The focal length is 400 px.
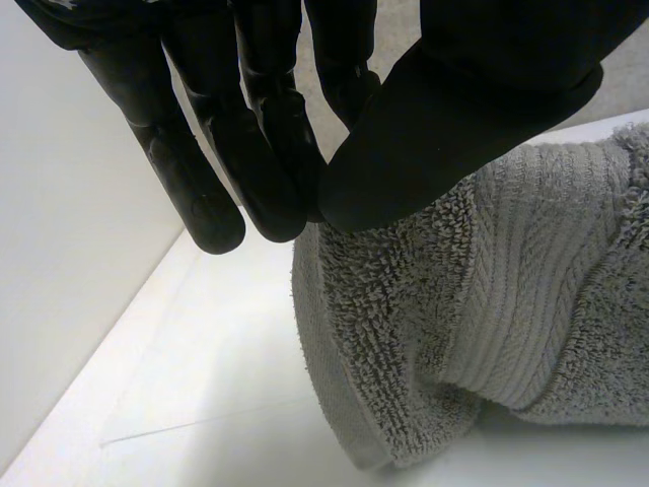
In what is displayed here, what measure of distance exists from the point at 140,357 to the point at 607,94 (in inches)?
34.43

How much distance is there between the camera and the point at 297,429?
25.5 cm

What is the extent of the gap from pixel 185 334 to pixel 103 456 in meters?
0.13

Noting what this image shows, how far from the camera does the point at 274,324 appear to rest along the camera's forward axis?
0.37 meters

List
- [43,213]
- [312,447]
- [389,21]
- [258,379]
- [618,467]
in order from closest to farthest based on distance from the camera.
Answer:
[618,467]
[312,447]
[258,379]
[43,213]
[389,21]

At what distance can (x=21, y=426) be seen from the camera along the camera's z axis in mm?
310

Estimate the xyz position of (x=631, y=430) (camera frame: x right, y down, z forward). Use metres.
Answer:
(0.159, 0.096, 0.205)

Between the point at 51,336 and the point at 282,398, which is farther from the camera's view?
the point at 51,336

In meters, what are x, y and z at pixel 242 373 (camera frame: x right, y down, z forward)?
(-0.066, 0.101, 0.317)

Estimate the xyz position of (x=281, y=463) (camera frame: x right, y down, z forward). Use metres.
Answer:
(-0.026, 0.129, 0.237)

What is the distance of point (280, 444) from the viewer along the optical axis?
0.25 m

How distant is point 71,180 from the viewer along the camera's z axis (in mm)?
446

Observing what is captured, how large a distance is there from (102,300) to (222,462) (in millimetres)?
281

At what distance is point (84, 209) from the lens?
455 millimetres

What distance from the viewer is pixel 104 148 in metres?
0.53

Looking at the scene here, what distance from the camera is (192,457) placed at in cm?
25.7

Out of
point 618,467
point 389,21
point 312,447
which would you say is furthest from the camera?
point 389,21

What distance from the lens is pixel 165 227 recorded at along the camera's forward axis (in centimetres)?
65.5

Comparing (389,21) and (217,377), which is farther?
(389,21)

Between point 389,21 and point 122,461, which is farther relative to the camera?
point 389,21

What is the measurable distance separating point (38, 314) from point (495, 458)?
0.38 m

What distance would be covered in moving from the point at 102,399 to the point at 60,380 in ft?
0.19

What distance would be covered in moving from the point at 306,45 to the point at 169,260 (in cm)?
41.8
